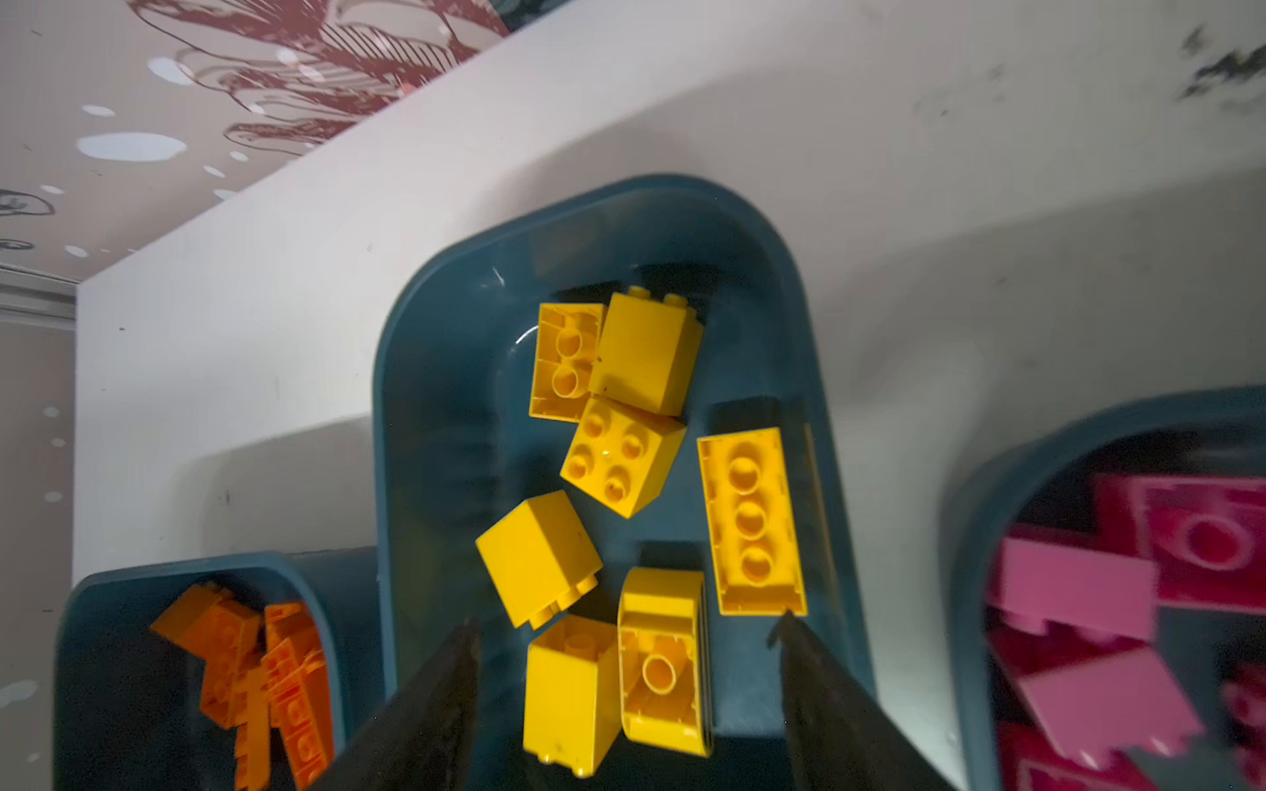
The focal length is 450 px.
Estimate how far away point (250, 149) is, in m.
0.324
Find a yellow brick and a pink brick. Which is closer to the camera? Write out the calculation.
Yellow brick: pixel (538, 553), depth ≈ 18.3 cm
Pink brick: pixel (1079, 586), depth ≈ 12.3 cm
Depths: 12.3 < 18.3
Closer to the camera: pink brick
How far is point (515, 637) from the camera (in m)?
0.216
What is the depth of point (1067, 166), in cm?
15.4
